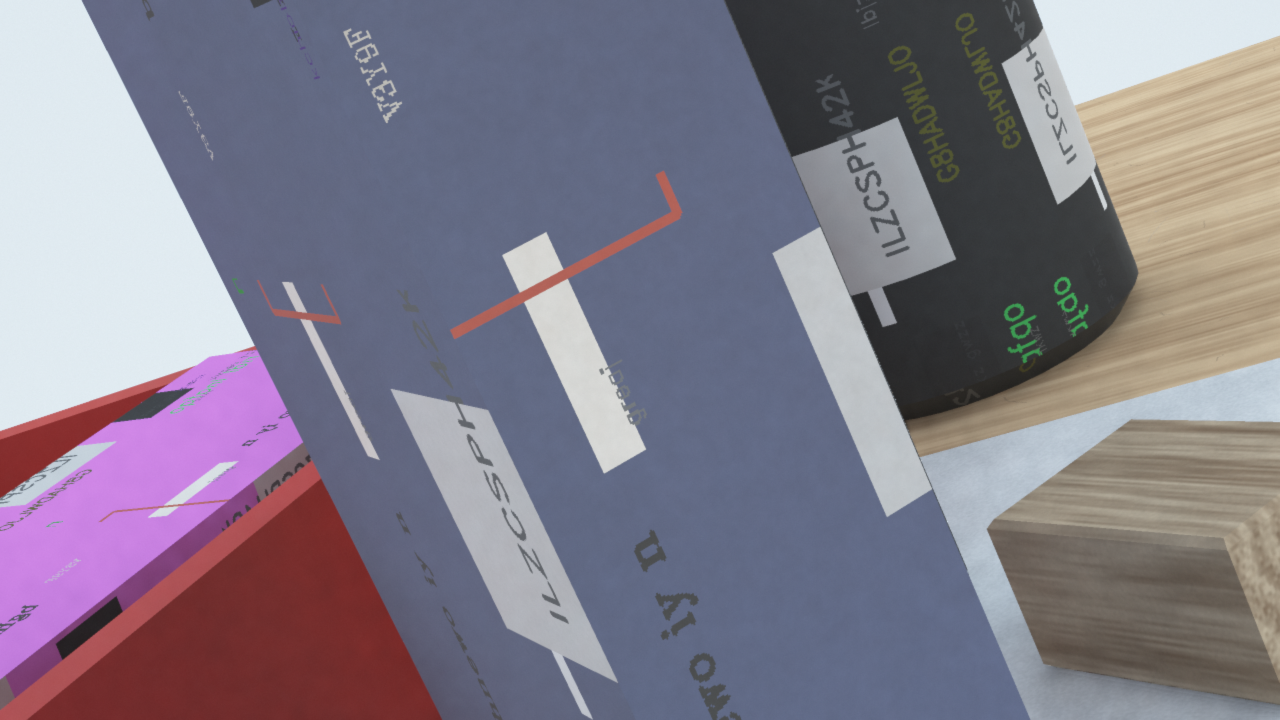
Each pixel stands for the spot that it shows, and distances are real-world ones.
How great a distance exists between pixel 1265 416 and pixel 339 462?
0.20 meters

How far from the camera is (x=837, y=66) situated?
0.45 meters

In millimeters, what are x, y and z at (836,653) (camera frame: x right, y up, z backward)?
(20, -30, -212)

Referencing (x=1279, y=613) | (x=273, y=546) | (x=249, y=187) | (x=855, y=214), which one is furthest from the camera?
(x=855, y=214)

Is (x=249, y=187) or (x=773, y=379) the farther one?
(x=249, y=187)

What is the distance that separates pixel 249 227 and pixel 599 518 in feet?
0.23

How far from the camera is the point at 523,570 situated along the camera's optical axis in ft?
0.70

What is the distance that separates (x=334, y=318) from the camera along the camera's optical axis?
0.760ft

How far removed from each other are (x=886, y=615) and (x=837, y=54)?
253mm

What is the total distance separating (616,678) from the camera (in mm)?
203

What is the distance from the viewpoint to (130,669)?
0.29 m

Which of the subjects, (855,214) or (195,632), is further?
(855,214)

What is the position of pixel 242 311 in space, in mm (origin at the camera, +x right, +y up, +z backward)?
(-52, 6, -275)

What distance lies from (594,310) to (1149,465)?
149 mm

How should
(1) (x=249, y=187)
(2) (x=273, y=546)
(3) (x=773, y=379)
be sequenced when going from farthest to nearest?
(2) (x=273, y=546), (1) (x=249, y=187), (3) (x=773, y=379)

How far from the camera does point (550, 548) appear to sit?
201mm

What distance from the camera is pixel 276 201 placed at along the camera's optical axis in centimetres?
22.9

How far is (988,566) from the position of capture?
0.38 metres

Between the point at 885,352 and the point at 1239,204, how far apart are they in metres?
0.12

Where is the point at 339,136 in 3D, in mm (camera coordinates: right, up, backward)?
(-28, 21, -195)

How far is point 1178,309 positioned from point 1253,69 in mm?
217

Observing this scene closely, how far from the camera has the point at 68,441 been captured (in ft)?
1.69

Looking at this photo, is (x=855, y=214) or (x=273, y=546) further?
(x=855, y=214)
